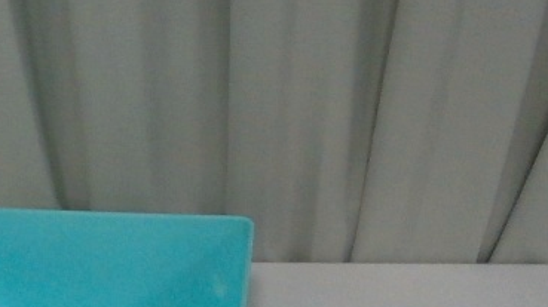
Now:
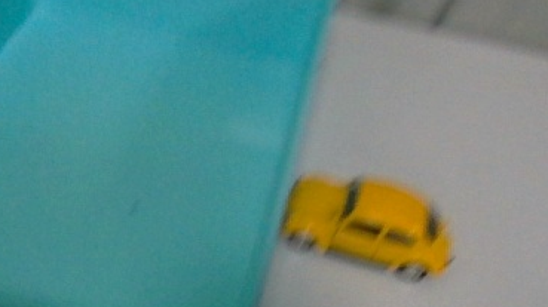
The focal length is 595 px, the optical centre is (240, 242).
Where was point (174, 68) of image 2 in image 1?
out of view
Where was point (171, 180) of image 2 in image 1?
out of view
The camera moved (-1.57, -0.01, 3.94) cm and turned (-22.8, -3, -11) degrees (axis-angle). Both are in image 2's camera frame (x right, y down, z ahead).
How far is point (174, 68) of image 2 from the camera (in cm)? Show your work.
Match in image 1: out of view, so can't triangulate
Depth by eye ~ 46.8 cm
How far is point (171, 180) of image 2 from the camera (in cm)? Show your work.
Match in image 1: out of view, so can't triangulate
Depth by eye ~ 40.3 cm
